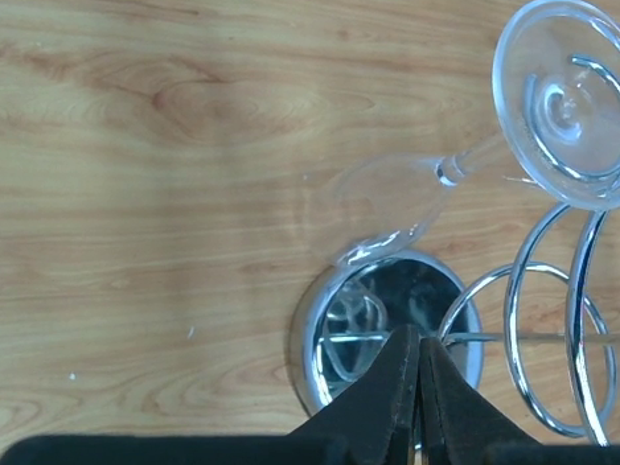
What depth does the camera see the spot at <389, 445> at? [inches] The spot at <389, 445> is at a depth of 2.9 in.
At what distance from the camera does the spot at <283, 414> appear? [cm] The range from the camera to the spot at <283, 414> is 36.5 cm.
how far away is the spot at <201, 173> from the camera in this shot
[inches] The estimated depth of the spot at <201, 173> from the camera is 14.6 in.
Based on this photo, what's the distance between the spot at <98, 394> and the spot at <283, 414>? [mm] The distance of the spot at <98, 394> from the spot at <283, 414> is about 106 mm.
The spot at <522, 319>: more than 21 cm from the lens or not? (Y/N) Y
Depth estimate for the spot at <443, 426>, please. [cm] The spot at <443, 426> has a depth from the camera of 8.0 cm.
